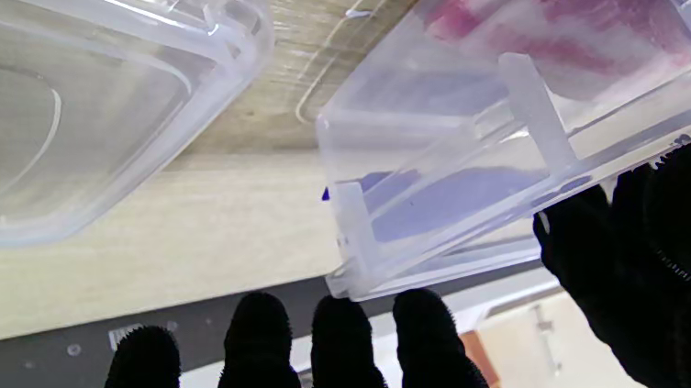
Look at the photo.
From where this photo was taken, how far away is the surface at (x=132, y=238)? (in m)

Somewhere near 0.261m.

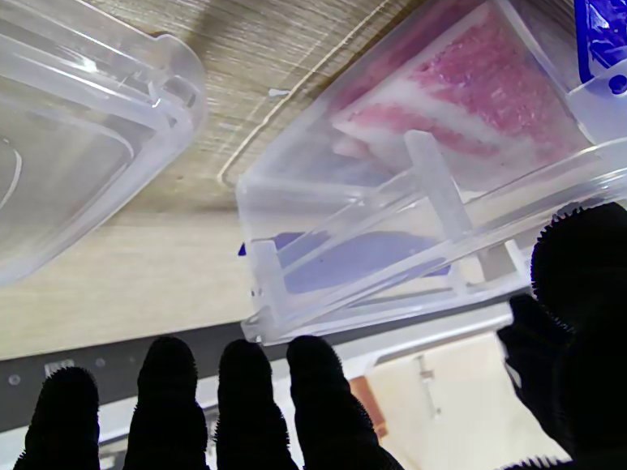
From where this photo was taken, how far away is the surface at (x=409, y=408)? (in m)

Somewhere near 0.700m.

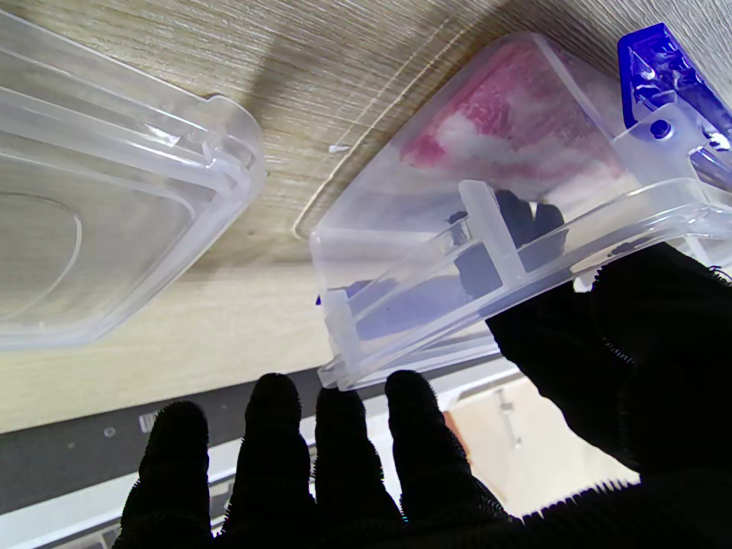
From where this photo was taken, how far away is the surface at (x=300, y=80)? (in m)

Somewhere near 0.109m.

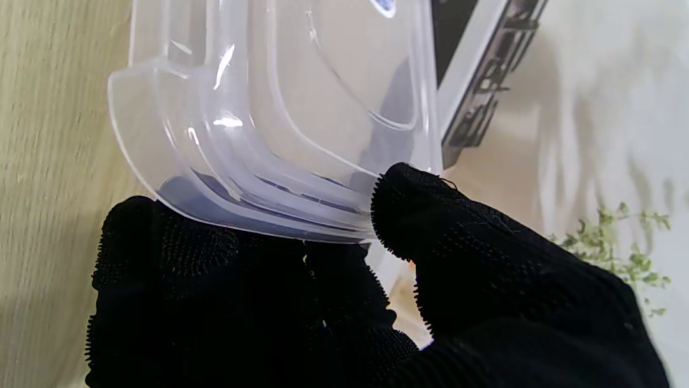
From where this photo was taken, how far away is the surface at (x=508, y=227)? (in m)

Somewhere near 0.073m.

